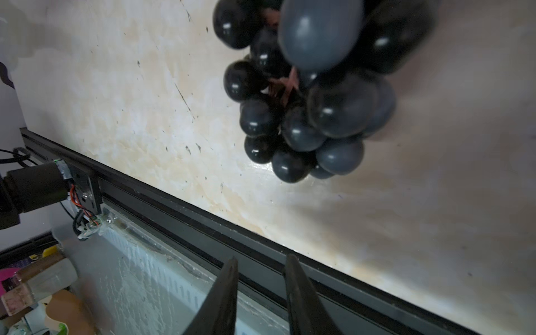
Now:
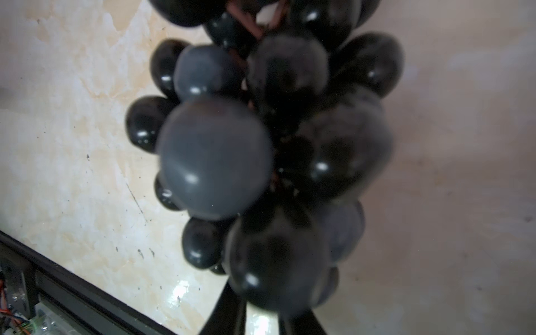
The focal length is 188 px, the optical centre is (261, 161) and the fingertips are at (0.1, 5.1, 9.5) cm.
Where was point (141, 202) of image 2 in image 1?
[189, 100]
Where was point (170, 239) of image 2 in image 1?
[215, 132]
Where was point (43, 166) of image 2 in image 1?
[98, 80]
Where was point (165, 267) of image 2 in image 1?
[210, 159]
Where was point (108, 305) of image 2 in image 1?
[159, 198]
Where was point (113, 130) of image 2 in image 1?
[162, 30]
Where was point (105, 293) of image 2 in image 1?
[157, 189]
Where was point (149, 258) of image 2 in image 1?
[196, 153]
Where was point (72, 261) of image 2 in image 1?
[128, 165]
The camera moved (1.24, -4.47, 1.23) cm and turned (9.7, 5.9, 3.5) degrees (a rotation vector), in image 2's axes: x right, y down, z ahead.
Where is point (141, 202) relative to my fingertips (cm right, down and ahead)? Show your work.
Same point in image 1: (189, 100)
Lens distortion: small, but non-square pixels can throw off triangulation
Estimated depth ≈ 14.0 cm
Right of the camera ≈ -8.9 cm
Down from the camera ≈ 2.9 cm
From the fingertips = (right, down, depth) - fingertips = (-8.9, 2.9, 14.0) - (0.1, 5.1, 9.5) = (-9.0, -2.2, 4.5) cm
Between the fingers? no
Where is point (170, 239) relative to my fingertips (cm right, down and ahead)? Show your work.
Same point in image 1: (215, 132)
Lens distortion: small, but non-square pixels can throw off triangulation
Estimated depth ≈ 13.2 cm
Right of the camera ≈ -6.4 cm
Down from the camera ≈ 5.1 cm
From the fingertips = (right, down, depth) - fingertips = (-6.4, 5.1, 13.2) - (0.1, 5.1, 9.5) = (-6.5, 0.0, 3.7) cm
Between the fingers? no
